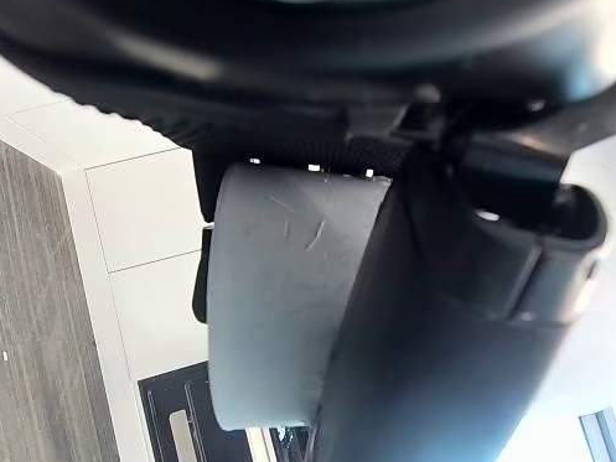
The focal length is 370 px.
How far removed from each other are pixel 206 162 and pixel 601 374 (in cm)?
11.7

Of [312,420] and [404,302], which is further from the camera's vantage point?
[312,420]

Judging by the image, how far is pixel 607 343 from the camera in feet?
0.279

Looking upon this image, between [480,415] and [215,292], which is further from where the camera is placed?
[215,292]

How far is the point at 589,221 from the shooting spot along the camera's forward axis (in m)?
0.057

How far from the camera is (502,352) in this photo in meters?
0.057

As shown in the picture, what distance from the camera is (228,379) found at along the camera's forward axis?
0.288 ft

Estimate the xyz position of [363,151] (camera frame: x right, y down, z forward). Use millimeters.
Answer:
(13, -18, 85)

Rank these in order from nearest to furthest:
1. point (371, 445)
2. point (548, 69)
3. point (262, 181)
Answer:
point (548, 69), point (371, 445), point (262, 181)

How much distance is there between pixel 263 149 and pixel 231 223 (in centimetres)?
2.0

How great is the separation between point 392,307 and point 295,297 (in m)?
0.030

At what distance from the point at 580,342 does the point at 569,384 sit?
1.1 cm

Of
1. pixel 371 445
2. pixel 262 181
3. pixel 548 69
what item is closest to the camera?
pixel 548 69

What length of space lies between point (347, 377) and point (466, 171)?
0.147 ft

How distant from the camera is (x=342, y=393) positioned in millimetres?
74

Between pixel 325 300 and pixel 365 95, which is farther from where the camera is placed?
pixel 325 300

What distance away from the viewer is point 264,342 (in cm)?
8.6

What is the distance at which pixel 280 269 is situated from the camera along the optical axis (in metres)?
0.087

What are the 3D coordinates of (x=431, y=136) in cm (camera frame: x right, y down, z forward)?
(1.8, -1.4, 5.5)

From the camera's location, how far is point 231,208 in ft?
0.299

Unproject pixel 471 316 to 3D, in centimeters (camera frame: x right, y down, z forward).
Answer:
(2.6, 1.3, 5.6)

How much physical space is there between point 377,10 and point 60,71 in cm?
4.2

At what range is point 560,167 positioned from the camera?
5.4 centimetres
